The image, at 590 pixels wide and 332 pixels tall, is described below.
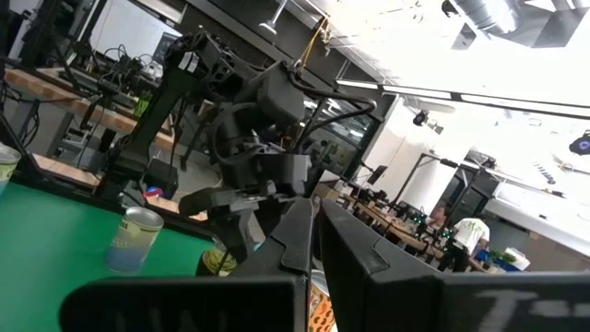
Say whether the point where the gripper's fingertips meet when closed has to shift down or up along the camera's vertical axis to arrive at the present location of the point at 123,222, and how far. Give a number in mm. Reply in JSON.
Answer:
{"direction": "down", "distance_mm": 82}

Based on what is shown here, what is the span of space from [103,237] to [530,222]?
18.513 feet

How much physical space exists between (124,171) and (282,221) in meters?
0.711

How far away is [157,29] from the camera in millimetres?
3477

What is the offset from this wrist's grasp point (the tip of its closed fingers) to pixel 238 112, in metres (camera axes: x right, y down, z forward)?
(-0.074, -0.080, 0.241)

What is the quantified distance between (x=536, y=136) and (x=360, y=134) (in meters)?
2.548

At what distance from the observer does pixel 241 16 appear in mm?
4653

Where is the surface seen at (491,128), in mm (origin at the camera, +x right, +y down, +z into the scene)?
(2960, -537, 4449)

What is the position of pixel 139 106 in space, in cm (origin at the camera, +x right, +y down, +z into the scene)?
(-94.5, -35.8, 184.8)

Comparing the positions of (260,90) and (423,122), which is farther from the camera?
(423,122)

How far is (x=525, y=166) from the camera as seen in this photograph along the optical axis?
4.511 meters

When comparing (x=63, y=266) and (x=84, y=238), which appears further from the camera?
(x=84, y=238)

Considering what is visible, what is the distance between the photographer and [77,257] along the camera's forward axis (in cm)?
50.0

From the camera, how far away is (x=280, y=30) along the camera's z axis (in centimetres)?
490.7

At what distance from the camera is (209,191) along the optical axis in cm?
29.3

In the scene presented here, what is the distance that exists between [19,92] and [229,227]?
1673mm

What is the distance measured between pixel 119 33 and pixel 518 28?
387.7 cm

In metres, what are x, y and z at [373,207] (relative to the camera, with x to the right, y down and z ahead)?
(1.101, 0.576, 4.110)

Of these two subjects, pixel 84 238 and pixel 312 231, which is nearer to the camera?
pixel 312 231

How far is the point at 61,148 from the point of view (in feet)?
8.452

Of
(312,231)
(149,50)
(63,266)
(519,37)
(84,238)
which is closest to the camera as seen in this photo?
(312,231)

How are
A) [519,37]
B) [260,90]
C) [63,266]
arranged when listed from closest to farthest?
[260,90], [63,266], [519,37]

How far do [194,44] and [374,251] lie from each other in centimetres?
57.2

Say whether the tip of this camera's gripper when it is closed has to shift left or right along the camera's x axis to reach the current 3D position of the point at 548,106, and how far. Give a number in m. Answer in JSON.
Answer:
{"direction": "right", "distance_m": 2.306}

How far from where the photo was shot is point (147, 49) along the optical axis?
3445mm

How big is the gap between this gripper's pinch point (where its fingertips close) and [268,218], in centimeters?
30.1

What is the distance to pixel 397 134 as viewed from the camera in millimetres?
5079
